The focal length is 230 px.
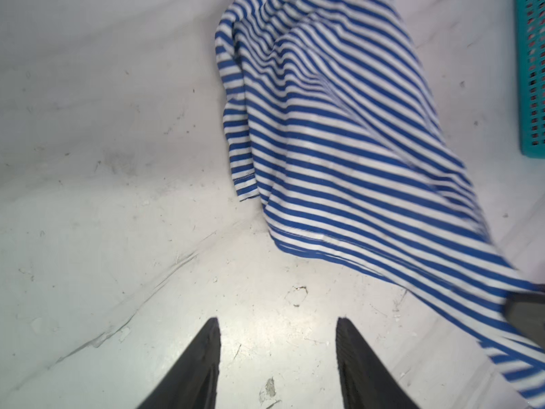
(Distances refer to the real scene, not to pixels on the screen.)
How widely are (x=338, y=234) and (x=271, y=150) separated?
0.085 m

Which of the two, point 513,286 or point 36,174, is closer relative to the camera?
point 513,286

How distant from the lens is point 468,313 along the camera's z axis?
5.57 inches

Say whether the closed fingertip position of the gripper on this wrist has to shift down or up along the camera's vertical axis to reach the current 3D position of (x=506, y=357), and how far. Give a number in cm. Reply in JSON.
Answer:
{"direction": "down", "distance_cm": 3.7}

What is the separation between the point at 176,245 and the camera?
199mm

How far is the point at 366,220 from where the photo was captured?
0.166 m

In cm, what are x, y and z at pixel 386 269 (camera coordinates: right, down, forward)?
(8.5, 4.5, 16.8)

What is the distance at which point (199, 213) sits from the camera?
204mm

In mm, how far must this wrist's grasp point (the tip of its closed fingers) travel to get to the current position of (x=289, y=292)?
141

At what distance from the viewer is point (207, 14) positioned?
20.3 cm

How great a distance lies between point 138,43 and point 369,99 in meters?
0.191

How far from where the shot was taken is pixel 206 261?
0.206 meters

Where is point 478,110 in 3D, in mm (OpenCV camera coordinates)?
(298, -126, 318)

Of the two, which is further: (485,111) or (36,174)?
(485,111)

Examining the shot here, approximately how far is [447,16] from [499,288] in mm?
342

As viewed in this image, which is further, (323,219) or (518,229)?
(518,229)

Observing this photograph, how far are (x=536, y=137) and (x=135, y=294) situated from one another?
21.87 inches

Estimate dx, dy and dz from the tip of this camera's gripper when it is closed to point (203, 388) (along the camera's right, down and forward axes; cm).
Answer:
(-2.5, 0.6, -1.8)

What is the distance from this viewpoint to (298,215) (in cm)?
18.8

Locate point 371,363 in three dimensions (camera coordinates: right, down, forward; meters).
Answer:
(0.030, 0.045, 0.069)

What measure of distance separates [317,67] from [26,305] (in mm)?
275

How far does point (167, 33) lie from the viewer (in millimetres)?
194

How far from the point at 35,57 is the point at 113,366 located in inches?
8.69

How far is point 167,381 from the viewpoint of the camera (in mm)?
66

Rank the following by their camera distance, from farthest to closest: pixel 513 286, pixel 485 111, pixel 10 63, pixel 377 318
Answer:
1. pixel 485 111
2. pixel 377 318
3. pixel 10 63
4. pixel 513 286

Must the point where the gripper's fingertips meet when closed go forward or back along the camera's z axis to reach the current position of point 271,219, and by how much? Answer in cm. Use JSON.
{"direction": "forward", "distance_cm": 10.5}

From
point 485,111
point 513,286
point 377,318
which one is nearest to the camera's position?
point 513,286
